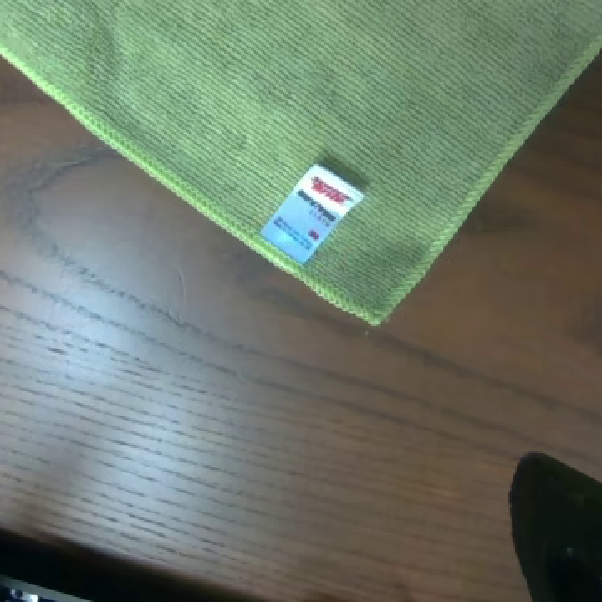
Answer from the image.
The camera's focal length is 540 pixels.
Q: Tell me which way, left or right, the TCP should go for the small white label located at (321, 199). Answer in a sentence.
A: The lateral correction needed for the small white label located at (321, 199) is to the right.
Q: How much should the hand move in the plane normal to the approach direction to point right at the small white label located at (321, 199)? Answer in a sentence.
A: It's 0.030 m to the right and 0.020 m up in the gripper's frame.
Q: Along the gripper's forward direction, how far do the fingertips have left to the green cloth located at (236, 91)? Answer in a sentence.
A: The approach-axis offset between the TCP and the green cloth located at (236, 91) is 0.141 m.
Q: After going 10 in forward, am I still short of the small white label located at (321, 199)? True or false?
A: false
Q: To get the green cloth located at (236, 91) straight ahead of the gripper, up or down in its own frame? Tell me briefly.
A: Move the gripper up.
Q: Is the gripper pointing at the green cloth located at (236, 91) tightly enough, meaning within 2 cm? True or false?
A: false
